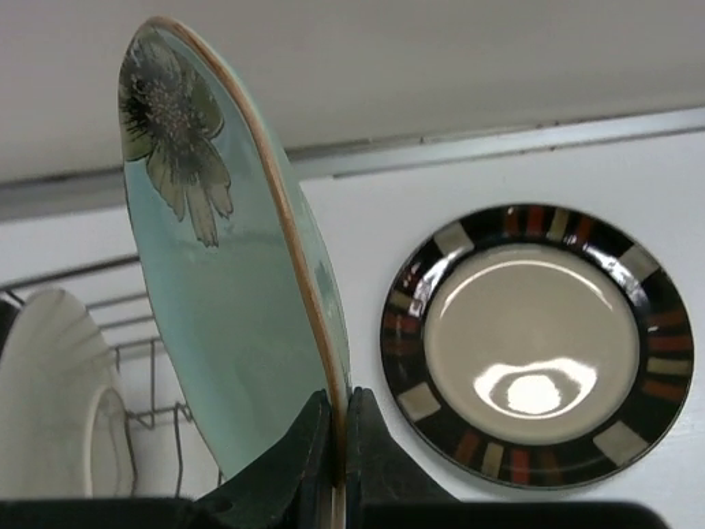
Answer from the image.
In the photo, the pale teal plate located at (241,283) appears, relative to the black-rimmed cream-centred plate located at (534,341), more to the left.
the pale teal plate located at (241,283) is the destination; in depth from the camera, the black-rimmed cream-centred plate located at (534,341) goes closer
